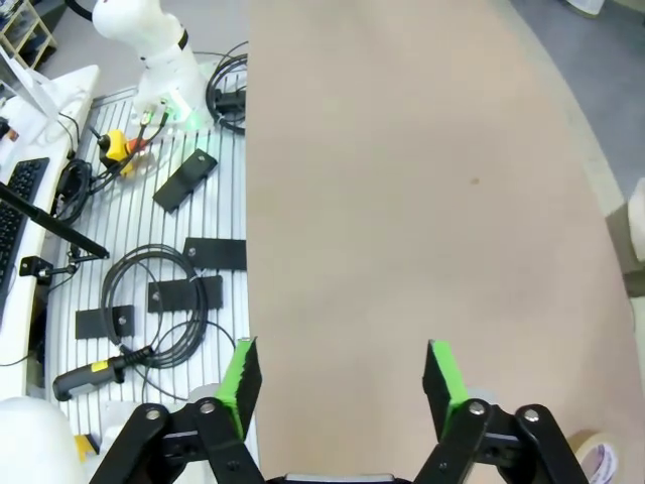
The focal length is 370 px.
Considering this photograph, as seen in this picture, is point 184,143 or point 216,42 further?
point 216,42

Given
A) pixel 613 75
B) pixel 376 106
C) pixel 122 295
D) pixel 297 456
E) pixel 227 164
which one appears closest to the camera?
pixel 297 456

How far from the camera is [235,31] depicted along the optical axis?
1.898m

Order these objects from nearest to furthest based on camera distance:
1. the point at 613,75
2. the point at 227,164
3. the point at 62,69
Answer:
the point at 227,164, the point at 613,75, the point at 62,69

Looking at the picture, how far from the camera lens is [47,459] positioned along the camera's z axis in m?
0.219

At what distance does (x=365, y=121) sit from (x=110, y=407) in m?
0.698

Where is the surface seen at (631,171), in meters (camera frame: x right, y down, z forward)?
(1.747, -0.452, 1.510)

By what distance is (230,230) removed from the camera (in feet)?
2.278

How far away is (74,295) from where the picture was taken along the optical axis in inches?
25.97

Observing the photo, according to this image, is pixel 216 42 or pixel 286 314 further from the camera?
pixel 216 42

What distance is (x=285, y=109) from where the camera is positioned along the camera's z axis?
1.979 ft

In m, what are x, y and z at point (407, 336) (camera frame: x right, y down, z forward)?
(0.110, 0.111, 0.463)

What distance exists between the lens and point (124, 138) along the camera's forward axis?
2.395ft

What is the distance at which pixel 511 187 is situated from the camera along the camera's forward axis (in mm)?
527

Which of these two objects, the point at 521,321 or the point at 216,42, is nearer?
the point at 521,321

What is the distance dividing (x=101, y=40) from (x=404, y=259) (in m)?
2.951

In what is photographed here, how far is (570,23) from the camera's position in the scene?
1.960m

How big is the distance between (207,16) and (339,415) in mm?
2502

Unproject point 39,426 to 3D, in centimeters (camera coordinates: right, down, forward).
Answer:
(-26.0, 16.0, 23.5)

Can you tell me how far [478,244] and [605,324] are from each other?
0.253 metres

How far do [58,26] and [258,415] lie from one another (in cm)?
397.5

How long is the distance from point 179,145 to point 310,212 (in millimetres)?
432

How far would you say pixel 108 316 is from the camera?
616mm
